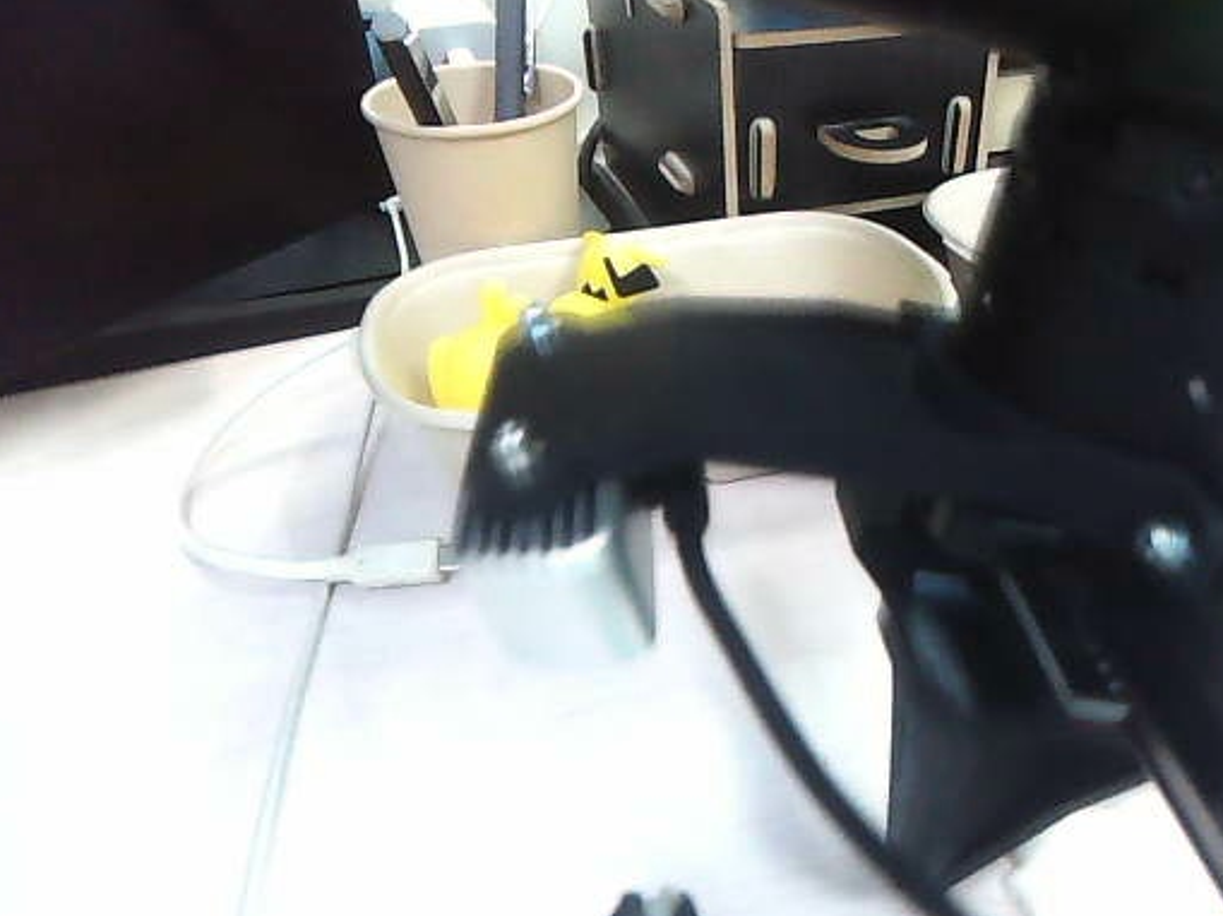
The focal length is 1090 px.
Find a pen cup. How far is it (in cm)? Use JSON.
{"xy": [484, 183], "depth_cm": 36.3}
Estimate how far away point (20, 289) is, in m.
0.315
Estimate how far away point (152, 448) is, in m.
0.369
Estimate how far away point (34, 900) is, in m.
0.234
